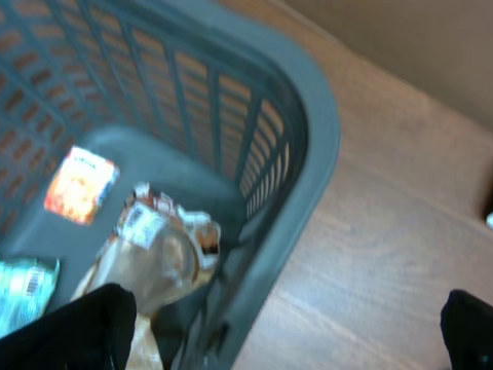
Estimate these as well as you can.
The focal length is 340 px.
- Of the gripper's right or left sides in the wrist camera view, which one has the teal packet at (13, 284)?
a) right b) left
- b) left
- To close the horizontal gap between the teal packet at (13, 284) and the gripper by moving only the gripper, should it be shifted right or left?
a) right b) left
- b) left
